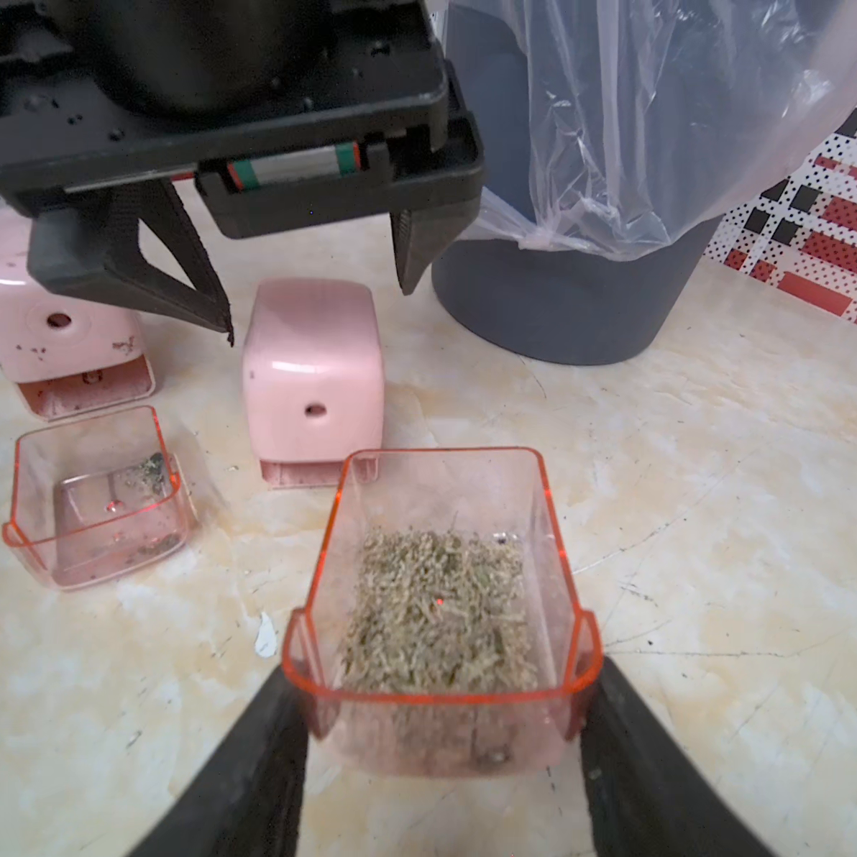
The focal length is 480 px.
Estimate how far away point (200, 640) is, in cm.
18.2
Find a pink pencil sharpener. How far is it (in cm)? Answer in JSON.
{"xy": [311, 351], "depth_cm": 18.7}
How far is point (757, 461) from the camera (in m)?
0.30
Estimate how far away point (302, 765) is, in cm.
9.3
